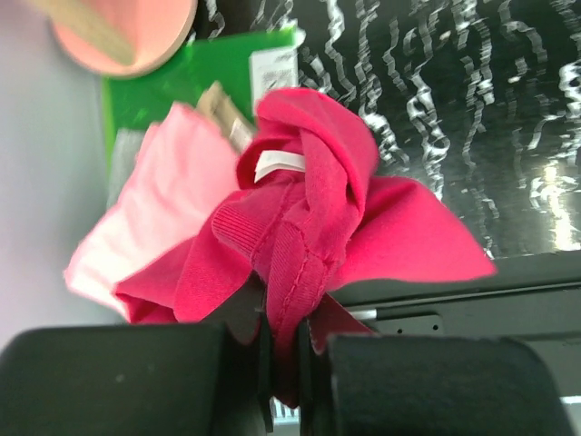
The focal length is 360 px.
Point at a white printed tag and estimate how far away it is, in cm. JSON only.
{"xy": [273, 65], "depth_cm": 40.3}
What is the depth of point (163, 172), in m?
0.359
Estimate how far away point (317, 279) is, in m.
0.095
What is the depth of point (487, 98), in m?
0.392
